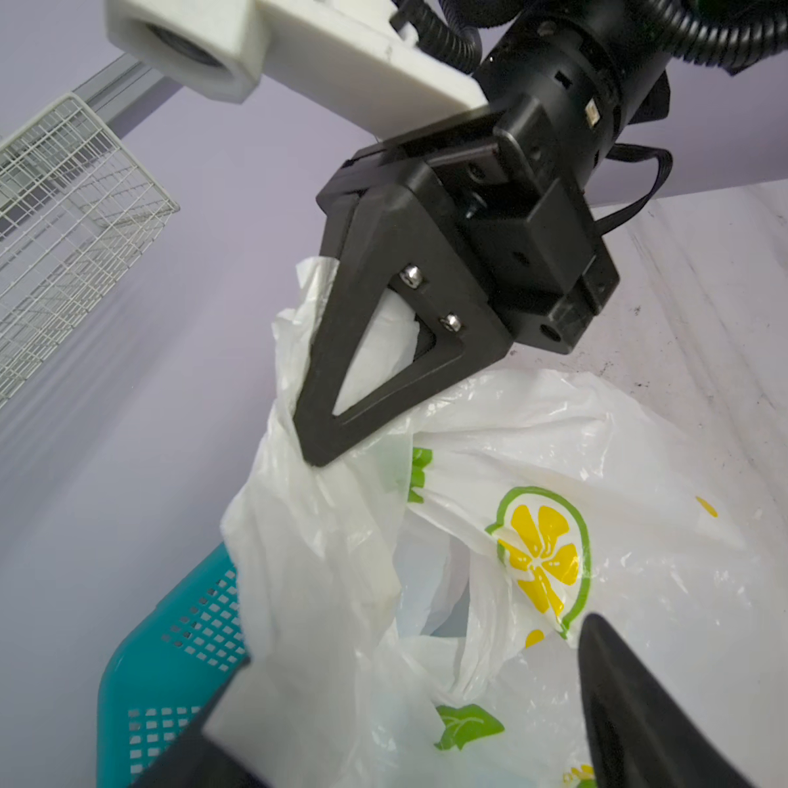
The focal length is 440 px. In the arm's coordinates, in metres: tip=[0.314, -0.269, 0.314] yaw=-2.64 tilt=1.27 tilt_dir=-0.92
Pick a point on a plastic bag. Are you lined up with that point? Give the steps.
Plastic bag: at (562, 504)
Where the gripper would land if it went straight down: (635, 775)
Offset right in the picture ≈ 0.021 m (measured in the arm's xy plane; from this camera angle, the point appears left of the landing spot)
Offset up in the picture ≈ 0.065 m
Picture right, in the arm's axes = (cos(yaw), sin(yaw)) = (cos(-2.64), sin(-2.64)) = (-0.877, -0.481)
Picture up, in the arm's axes = (-sin(yaw), cos(yaw)) = (0.481, -0.877)
Move = offset right × picture right + offset up × picture up = 0.021 × (-0.877, -0.481) + 0.065 × (0.481, -0.877) = (0.013, -0.067) m
Target = tip + move = (0.314, -0.269) + (0.013, -0.067) = (0.327, -0.336) m
Distance to move = √(0.013² + (-0.067)²) = 0.068 m
Lined up (within 0.02 m)? 0.068 ≥ 0.02, so no
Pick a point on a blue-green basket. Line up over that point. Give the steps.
Blue-green basket: at (176, 658)
Where the gripper would land if it went straight down: (635, 775)
Offset right in the picture ≈ -0.372 m
Offset up in the picture ≈ 0.092 m
Picture right, in the arm's axes = (cos(yaw), sin(yaw)) = (cos(-2.64), sin(-2.64)) = (-0.877, -0.481)
Picture up, in the arm's axes = (-sin(yaw), cos(yaw)) = (0.481, -0.877)
Move = offset right × picture right + offset up × picture up = -0.372 × (-0.877, -0.481) + 0.092 × (0.481, -0.877) = (0.370, 0.098) m
Target = tip + move = (0.314, -0.269) + (0.370, 0.098) = (0.684, -0.171) m
Distance to move = √(0.370² + 0.098²) = 0.383 m
Lined up already (within 0.02 m)? 0.383 ≥ 0.02, so no
